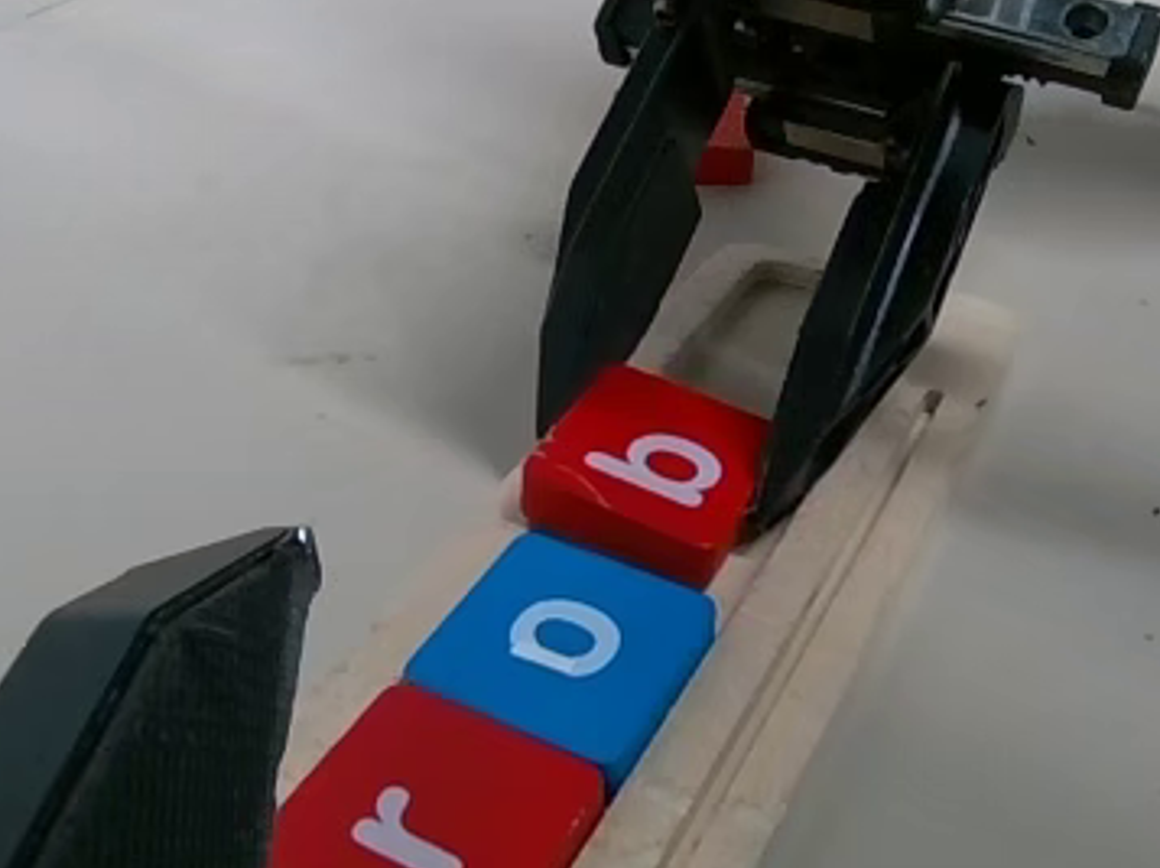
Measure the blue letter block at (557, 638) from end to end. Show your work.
Actual size ≈ 3.1 cm
Edge pixels: (471, 591), (671, 701)
Size in the image = √((671 − 471)² + (701 − 591)²) = 228 px
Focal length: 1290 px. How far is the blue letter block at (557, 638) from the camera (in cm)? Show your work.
Depth = focal length × actual size ÷ size in the image = 1290 × 3.1 ÷ 228 = 17.5 cm
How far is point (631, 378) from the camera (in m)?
0.200
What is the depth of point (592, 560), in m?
0.175
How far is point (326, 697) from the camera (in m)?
0.165
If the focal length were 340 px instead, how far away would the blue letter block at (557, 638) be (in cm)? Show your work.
Depth = focal length × actual size ÷ size in the image = 340 × 3.1 ÷ 228 = 4.6 cm
